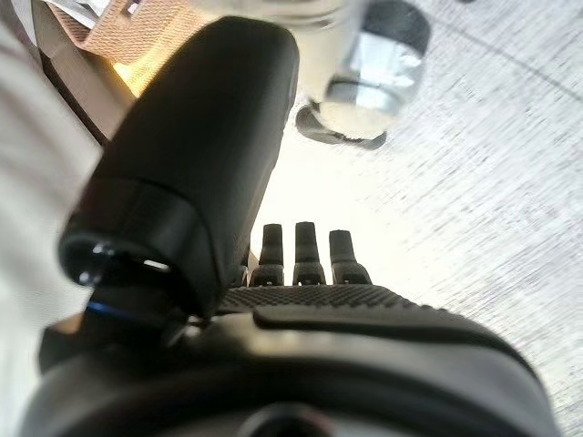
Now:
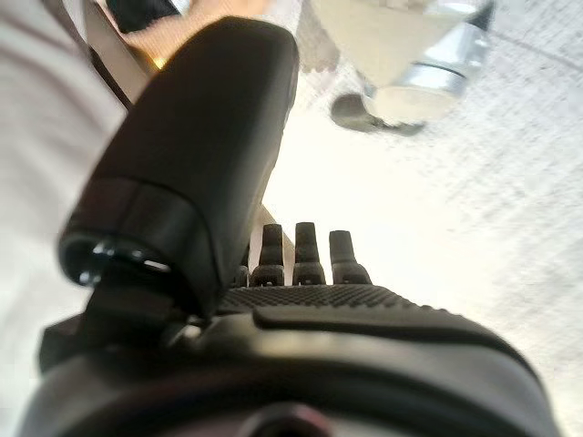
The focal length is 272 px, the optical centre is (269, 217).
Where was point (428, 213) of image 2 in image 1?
[384, 224]
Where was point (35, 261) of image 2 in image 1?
out of view
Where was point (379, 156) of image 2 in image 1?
[341, 167]
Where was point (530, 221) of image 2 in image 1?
[475, 235]
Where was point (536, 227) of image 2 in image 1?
[480, 240]
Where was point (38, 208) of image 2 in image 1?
out of view
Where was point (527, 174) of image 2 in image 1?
[475, 191]
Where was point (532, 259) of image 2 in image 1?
[475, 269]
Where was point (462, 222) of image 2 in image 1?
[414, 233]
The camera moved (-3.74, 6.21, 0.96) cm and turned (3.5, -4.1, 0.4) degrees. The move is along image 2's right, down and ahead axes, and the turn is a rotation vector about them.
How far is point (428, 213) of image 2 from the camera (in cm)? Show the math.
Match in image 1: (384, 224)
Lens distortion: small
With the camera's turn undone = (384, 224) rotated by (-3.5, 4.1, -0.4) degrees = (408, 240)
Parallax in y = 240 - 213 = 27 px
Pixels from centre = 240 - 217 = 23 px
Depth = (focal length * move down - pixels from centre * move ahead) / parallax = (272 * 6.21 - 23 * 0.96) / 27 = (1689.12 - 22.08) / 27 = 1667.04 / 27 = 61.7 cm
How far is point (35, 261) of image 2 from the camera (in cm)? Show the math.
Match in image 1: out of view, so can't triangulate
Depth ~ 39.4 cm
